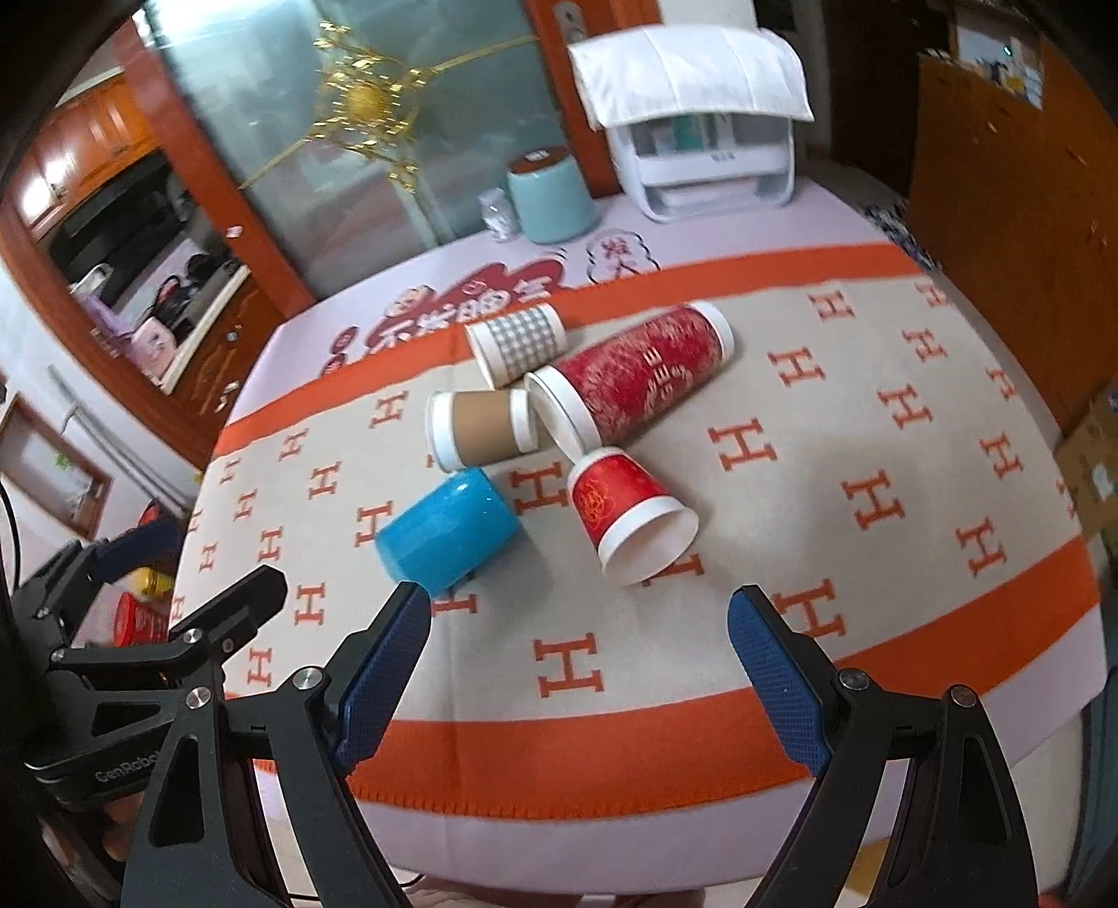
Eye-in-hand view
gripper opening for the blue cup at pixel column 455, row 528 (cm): 6.8
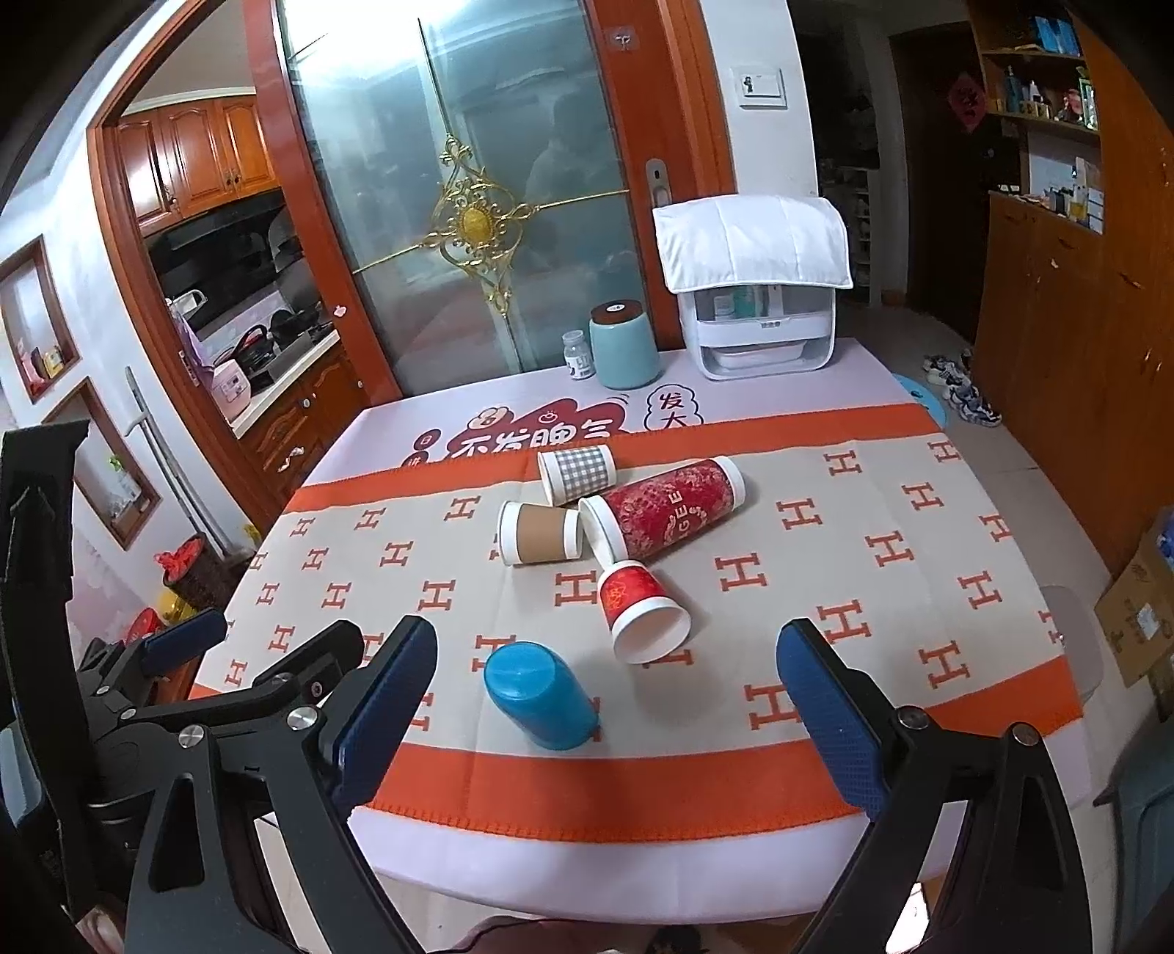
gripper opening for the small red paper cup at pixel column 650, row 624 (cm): 6.4
